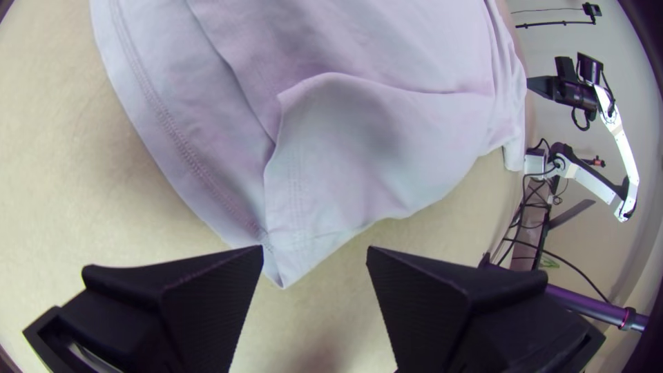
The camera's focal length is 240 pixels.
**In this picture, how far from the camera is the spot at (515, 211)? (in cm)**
41.0cm

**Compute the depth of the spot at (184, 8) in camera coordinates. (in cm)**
8.3cm

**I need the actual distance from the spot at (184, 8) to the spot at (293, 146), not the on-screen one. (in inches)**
4.0in

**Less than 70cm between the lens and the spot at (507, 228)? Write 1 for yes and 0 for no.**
1

